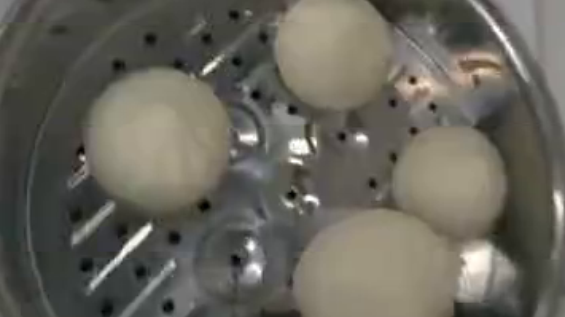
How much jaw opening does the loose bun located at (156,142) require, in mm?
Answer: Approximately 72 mm.
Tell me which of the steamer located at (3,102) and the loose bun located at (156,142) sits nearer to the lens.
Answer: The steamer is in front.
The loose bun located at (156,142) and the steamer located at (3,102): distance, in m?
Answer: roughly 0.064 m
